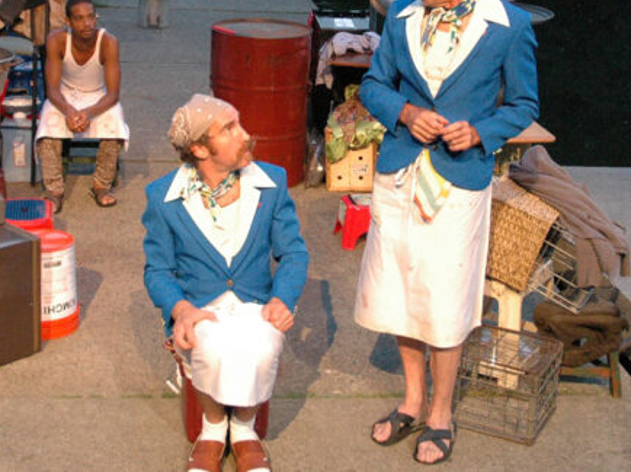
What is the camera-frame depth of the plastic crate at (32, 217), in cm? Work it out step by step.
Edges: (5, 214), (53, 214)
Physical size across the line of sight ≈ 23.5 cm
Apparent size = 53 - 5 = 48 px
Focal length ≈ 1110 px
Distance from the camera = focal length × physical size / apparent size = 1110 × 23.5 / 48 = 543.4 cm
